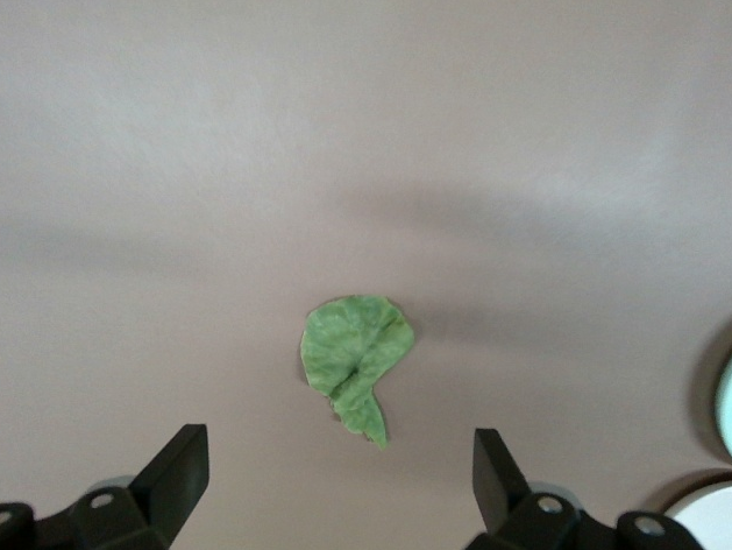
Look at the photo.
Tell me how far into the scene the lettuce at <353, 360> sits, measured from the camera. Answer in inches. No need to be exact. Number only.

16

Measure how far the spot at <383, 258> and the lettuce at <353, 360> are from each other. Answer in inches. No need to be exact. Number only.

4

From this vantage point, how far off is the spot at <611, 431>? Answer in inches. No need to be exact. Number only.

18

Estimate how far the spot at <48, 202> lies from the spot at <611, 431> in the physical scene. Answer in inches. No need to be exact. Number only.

22

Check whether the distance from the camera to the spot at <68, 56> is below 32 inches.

yes

